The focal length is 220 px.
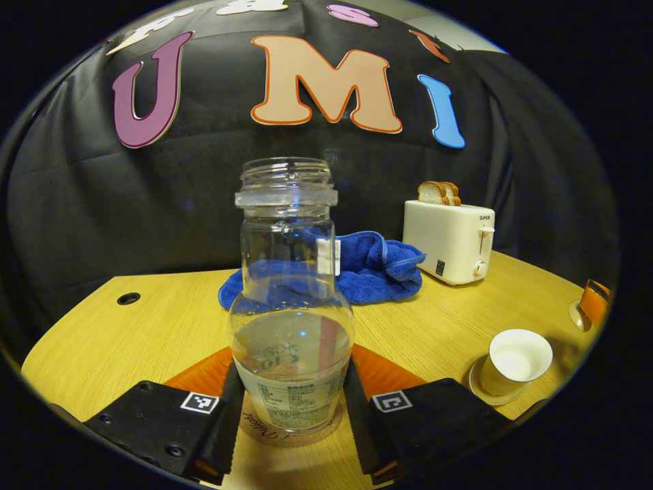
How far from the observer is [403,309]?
300 mm

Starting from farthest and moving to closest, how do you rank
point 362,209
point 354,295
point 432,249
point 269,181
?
point 362,209 > point 432,249 > point 354,295 > point 269,181

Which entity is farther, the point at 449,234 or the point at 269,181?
the point at 449,234

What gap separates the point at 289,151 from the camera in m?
0.386

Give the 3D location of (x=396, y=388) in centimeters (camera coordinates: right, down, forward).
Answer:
(3.6, 7.4, 7.7)

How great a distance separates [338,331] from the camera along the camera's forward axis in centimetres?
8.8

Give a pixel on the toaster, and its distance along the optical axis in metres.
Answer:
(449, 239), 0.352 metres

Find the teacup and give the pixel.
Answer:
(515, 361)

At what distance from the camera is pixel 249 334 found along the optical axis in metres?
0.079

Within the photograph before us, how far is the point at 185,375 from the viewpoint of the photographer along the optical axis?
73 millimetres

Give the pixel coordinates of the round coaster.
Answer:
(296, 439)

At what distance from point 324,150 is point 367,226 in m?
0.214

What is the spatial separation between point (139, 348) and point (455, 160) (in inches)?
32.77

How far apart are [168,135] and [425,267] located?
613 mm

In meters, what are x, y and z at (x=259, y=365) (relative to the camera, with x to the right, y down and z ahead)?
(-0.026, 0.058, 0.076)

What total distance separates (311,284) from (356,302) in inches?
9.45

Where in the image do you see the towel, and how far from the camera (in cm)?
(369, 267), 36.6 cm

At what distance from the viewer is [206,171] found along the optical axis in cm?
35.0

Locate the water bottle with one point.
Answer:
[290, 320]

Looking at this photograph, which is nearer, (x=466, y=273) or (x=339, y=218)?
(x=466, y=273)

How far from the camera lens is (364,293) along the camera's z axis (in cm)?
30.9

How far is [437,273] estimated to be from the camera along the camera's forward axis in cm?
39.0

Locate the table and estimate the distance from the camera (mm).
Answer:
(158, 327), 229 mm
